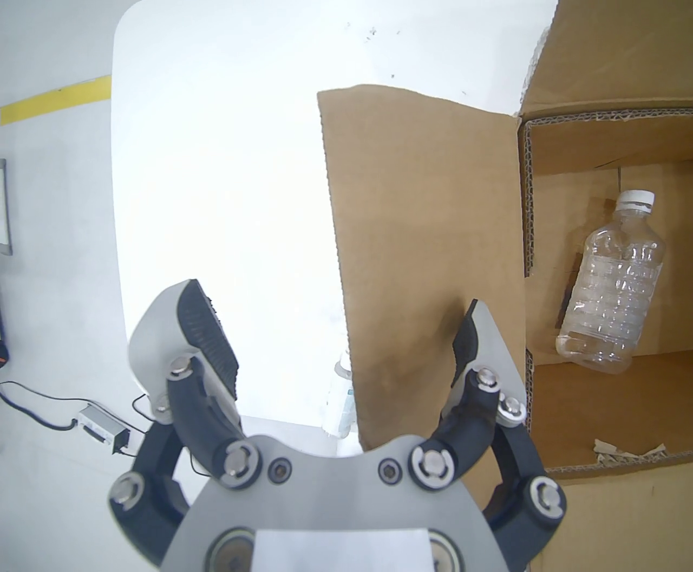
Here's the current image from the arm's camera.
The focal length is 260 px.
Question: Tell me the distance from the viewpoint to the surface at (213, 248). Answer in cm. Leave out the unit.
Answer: 34.8

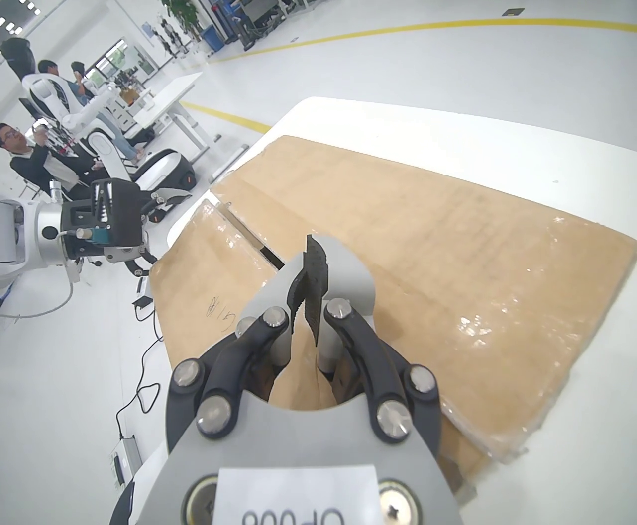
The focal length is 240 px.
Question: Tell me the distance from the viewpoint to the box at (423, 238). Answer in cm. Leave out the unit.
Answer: 13.8

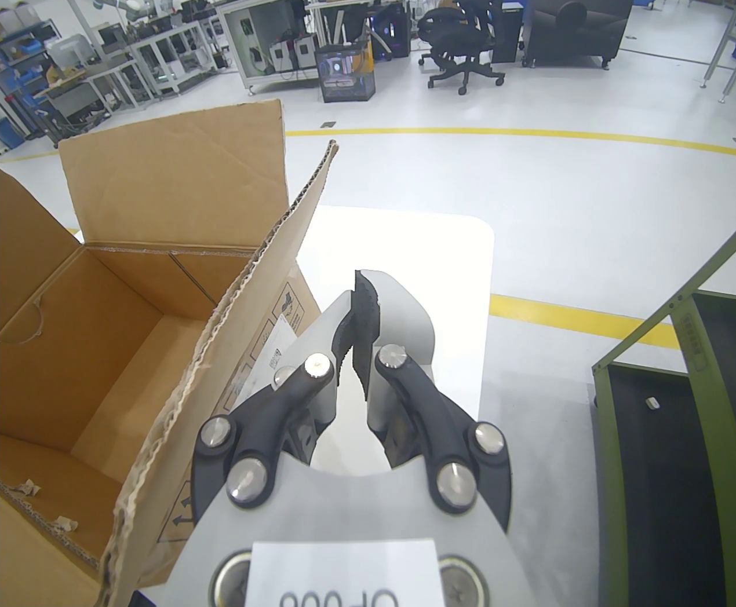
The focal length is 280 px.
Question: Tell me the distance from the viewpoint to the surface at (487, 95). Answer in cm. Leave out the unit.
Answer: 218.7

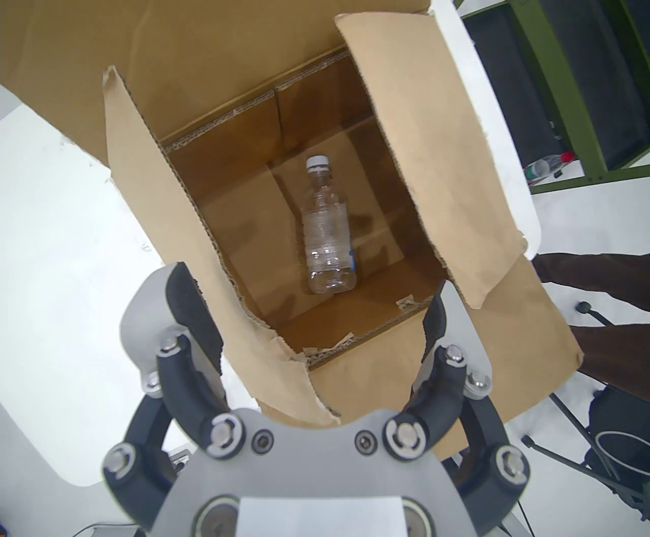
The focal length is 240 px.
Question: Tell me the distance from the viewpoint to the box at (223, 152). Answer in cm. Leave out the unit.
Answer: 26.1

